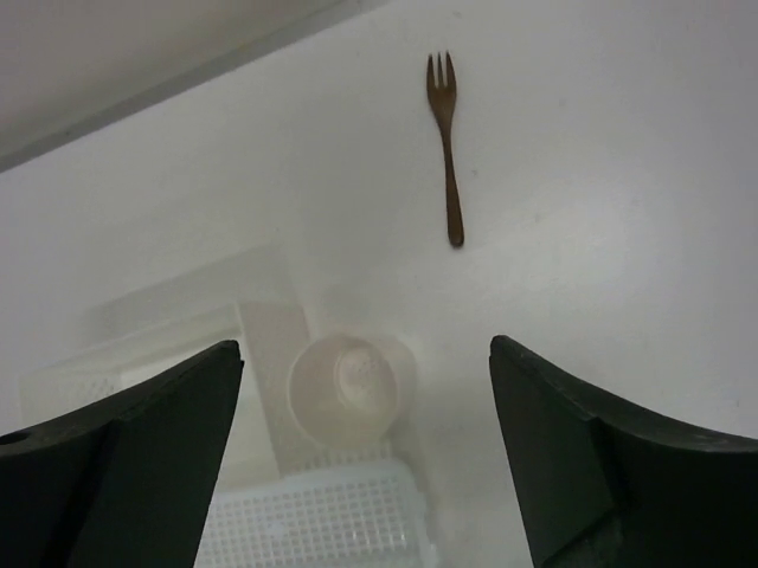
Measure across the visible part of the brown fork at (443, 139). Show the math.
Real span ≈ 15.8 cm
Edge pixels: (439, 53), (449, 242)
Apparent span = √((449 - 439)² + (242 - 53)²) = 189 px
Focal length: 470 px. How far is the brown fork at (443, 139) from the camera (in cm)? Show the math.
Distance = focal length · real span / apparent span = 470 · 15.8 / 189 = 39.3 cm
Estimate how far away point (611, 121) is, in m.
0.345
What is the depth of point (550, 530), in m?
0.098
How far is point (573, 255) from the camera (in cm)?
34.5
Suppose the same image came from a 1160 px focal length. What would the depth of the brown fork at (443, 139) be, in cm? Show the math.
Distance = focal length · real span / apparent span = 1160 · 15.8 / 189 = 97.0 cm
